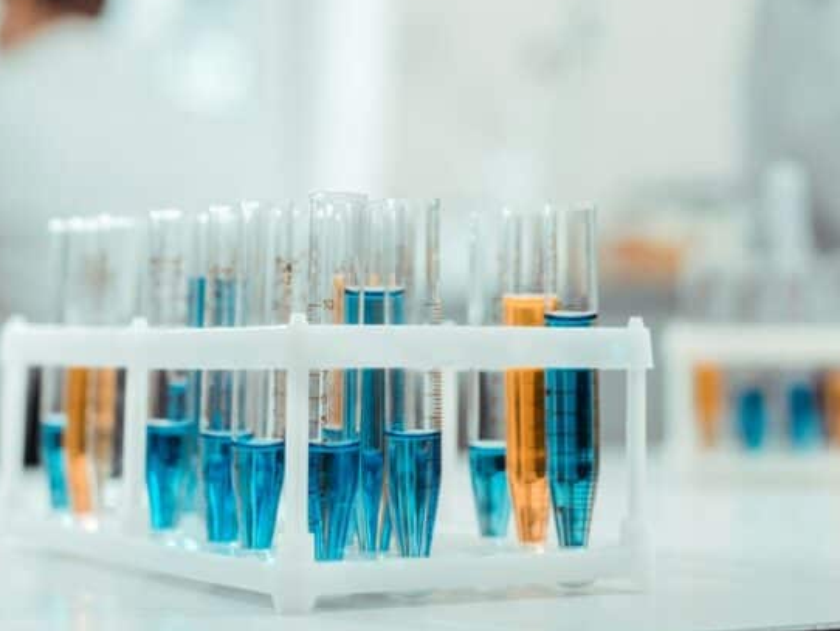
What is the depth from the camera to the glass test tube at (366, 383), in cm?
65.4
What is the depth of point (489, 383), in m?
0.672
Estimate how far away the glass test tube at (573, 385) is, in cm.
65.3
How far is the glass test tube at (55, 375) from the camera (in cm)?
83.8
